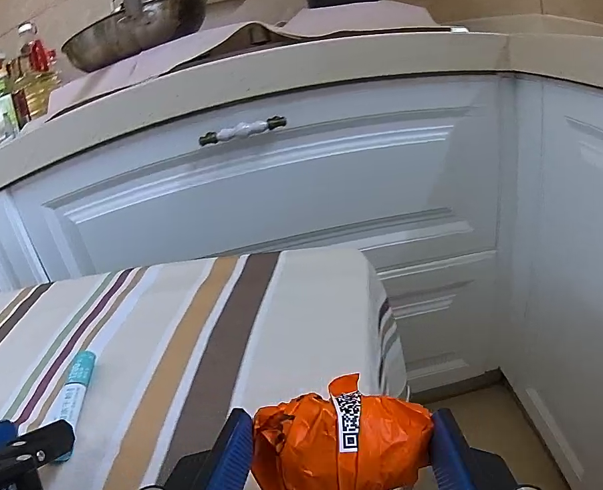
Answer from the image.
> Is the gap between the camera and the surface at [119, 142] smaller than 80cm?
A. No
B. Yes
B
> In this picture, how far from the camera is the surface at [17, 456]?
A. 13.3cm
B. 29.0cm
A
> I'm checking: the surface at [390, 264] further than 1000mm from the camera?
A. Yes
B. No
B
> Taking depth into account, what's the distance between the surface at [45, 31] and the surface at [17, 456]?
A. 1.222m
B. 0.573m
A
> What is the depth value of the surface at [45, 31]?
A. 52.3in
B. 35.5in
B
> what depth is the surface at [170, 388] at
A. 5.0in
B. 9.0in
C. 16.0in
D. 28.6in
B
